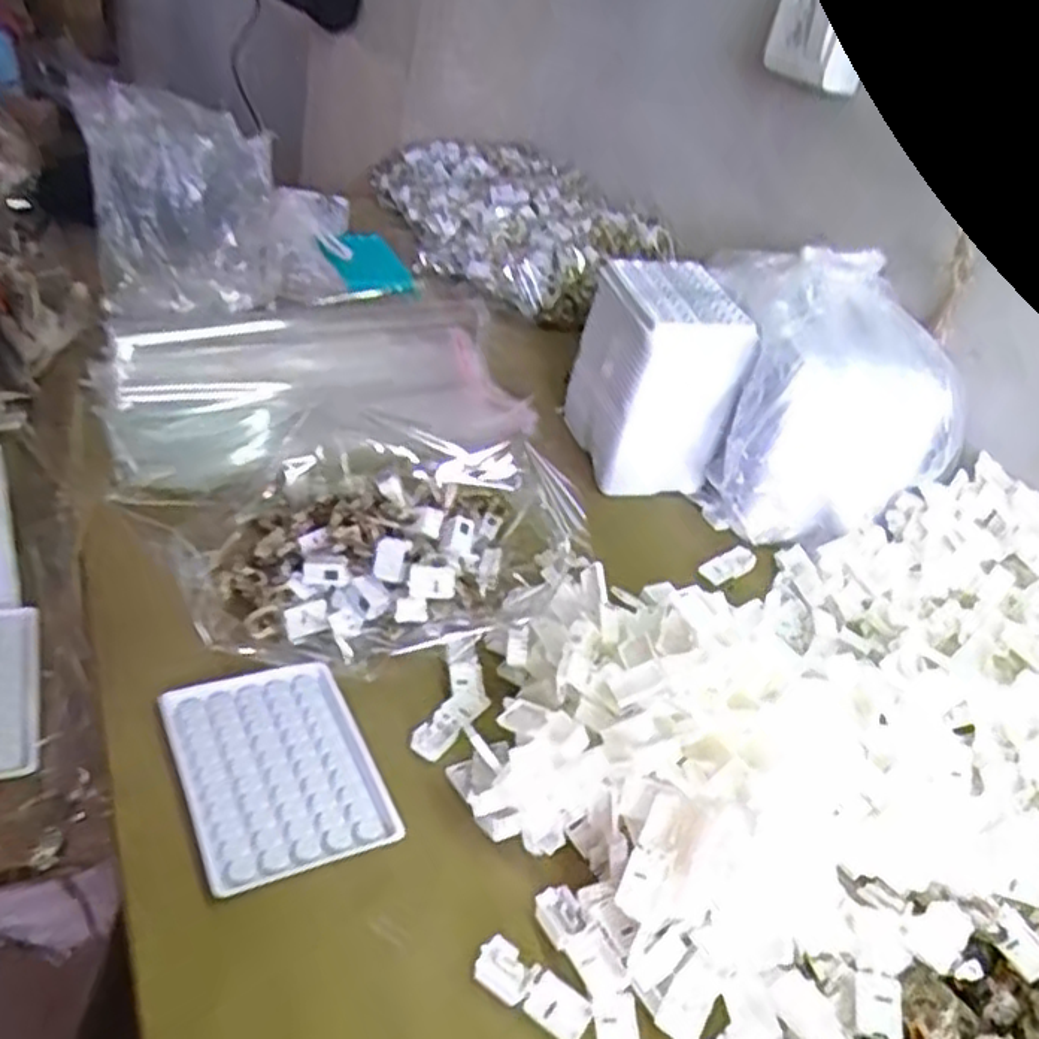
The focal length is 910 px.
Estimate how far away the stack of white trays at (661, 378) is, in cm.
77.3
